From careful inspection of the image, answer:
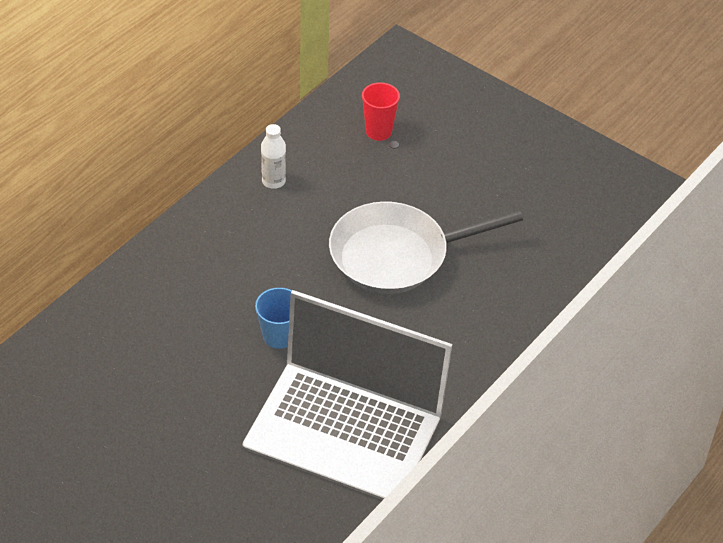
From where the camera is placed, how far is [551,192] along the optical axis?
354.2 centimetres

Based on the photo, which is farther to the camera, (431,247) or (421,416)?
(431,247)

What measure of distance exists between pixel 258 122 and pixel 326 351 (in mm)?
1239

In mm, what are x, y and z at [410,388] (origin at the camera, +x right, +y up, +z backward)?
(92, -220, -3100)

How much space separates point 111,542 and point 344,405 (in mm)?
511

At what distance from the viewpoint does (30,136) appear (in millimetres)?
3478

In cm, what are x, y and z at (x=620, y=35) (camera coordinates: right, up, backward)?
(82.7, 75.3, -526.6)

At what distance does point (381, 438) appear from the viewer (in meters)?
3.085

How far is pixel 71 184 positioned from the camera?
3690mm

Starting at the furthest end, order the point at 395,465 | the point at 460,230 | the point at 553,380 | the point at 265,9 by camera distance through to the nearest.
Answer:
the point at 265,9, the point at 460,230, the point at 395,465, the point at 553,380

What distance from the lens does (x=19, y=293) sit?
373.8 centimetres

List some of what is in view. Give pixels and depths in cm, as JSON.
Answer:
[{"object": "bottle", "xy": [273, 158], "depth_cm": 345.6}]

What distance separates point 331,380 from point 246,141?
1.209 metres

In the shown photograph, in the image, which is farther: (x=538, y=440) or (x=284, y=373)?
(x=284, y=373)

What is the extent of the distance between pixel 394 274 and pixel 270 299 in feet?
0.939

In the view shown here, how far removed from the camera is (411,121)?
3676mm

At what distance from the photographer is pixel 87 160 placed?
3.694 m

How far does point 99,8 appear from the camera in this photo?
345.4 cm
